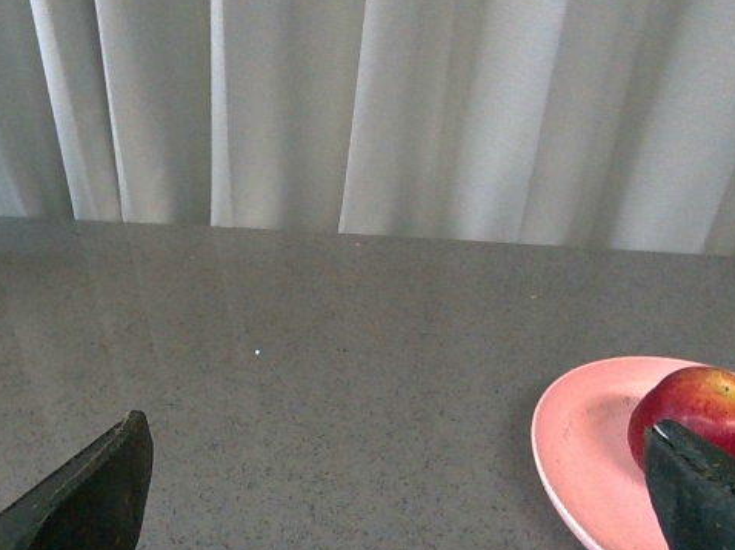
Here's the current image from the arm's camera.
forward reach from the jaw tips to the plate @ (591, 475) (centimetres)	21.6
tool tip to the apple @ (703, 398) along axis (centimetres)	20.8
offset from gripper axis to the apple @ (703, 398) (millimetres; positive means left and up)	(-209, -157)
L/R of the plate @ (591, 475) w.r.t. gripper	right
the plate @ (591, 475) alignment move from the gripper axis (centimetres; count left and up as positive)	(-16.0, -22.7)
